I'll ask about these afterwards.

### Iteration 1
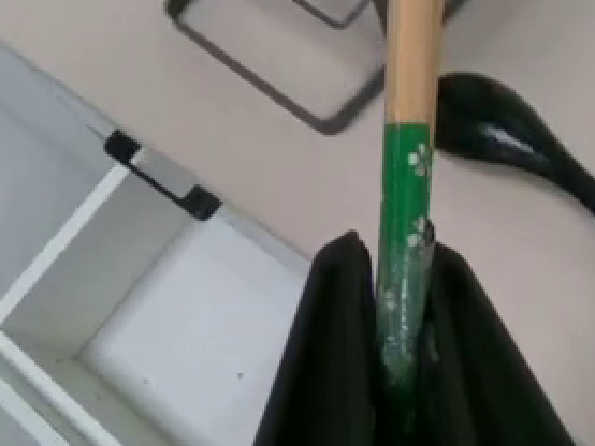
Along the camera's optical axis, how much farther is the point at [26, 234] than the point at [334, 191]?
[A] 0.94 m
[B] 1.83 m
[A]
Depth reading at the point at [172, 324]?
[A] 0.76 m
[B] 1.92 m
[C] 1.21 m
[A]
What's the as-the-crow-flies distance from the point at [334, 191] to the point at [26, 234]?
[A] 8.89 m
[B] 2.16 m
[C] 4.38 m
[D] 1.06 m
[D]

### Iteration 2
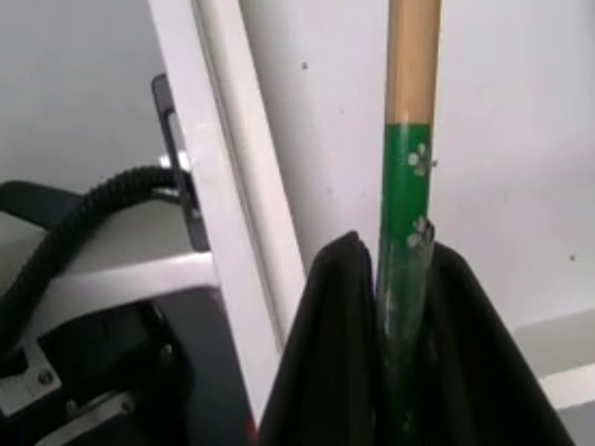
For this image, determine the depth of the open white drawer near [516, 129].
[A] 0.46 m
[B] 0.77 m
[A]
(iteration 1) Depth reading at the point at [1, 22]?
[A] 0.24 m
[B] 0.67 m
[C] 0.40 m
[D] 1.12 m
[C]
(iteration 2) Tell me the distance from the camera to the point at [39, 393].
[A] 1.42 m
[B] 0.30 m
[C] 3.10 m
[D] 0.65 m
[D]

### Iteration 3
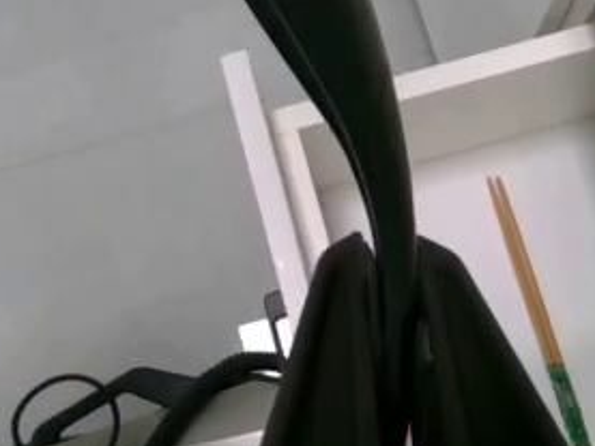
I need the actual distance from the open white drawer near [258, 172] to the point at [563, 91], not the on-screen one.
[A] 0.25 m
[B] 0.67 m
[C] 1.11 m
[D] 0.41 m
[A]

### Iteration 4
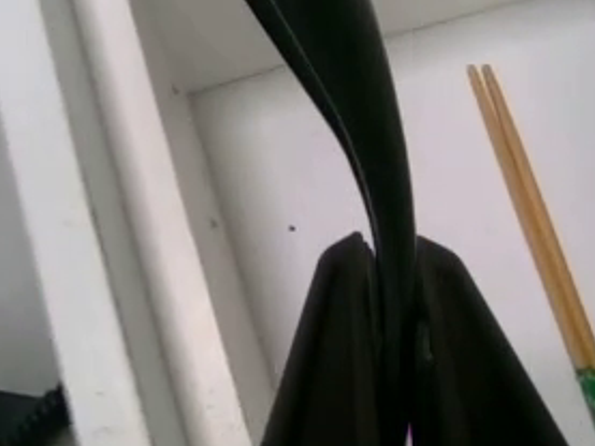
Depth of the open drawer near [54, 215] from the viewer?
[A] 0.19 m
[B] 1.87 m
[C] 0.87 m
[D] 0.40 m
[A]
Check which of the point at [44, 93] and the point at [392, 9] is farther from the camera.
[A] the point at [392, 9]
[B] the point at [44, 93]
[A]
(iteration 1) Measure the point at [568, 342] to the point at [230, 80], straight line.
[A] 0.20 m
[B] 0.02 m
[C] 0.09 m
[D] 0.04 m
[A]
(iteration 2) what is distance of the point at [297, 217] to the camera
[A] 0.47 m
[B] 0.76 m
[A]
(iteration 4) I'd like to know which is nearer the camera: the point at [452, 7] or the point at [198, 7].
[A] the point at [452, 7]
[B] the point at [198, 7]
[B]
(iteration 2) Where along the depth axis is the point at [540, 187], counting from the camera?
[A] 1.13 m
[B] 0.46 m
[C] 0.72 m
[B]
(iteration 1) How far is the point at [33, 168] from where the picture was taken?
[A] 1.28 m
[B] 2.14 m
[A]
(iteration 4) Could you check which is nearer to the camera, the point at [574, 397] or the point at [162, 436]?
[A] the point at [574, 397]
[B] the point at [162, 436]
[B]
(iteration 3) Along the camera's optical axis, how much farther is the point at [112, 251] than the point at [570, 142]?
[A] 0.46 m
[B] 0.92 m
[A]
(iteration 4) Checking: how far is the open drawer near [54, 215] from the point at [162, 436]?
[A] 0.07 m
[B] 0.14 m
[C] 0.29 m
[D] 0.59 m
[A]
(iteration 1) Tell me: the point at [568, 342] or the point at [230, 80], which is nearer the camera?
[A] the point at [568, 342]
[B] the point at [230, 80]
[A]
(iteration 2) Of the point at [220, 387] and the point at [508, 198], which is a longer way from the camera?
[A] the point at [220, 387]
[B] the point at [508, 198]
[A]
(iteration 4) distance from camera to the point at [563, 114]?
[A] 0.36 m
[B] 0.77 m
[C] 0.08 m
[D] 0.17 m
[A]
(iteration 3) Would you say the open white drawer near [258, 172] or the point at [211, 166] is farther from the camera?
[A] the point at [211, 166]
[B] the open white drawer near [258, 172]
[A]
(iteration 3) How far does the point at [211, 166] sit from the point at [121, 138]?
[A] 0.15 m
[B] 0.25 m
[A]
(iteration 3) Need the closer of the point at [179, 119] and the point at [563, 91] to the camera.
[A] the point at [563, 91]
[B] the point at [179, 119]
[A]
